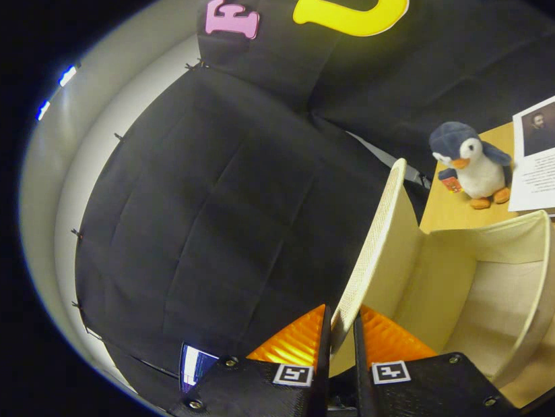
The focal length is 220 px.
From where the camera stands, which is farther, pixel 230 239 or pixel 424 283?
pixel 230 239

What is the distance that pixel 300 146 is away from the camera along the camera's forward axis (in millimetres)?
957

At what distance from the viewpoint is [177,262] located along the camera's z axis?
0.829 m

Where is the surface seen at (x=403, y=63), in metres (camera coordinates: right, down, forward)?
(0.329, -0.523, 0.449)

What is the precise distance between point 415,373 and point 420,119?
88.1cm

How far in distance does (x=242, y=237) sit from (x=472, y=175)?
809 millimetres

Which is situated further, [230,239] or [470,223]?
[230,239]

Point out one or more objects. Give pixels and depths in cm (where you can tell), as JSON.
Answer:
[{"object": "raised lid", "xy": [376, 249]}, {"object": "empty box", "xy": [510, 283], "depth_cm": 18.7}]

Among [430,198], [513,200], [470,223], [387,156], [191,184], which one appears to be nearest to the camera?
[513,200]

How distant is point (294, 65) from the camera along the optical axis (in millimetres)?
719

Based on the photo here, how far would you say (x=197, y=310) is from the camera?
0.808 meters

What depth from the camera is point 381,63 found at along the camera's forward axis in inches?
19.78

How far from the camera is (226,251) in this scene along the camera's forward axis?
0.870 m

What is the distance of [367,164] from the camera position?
964 millimetres

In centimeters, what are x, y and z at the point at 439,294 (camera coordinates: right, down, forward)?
(24.1, 15.7, 25.0)

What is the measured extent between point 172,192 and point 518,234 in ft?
3.416

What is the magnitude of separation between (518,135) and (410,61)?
0.410m

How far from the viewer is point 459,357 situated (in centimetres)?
4.1
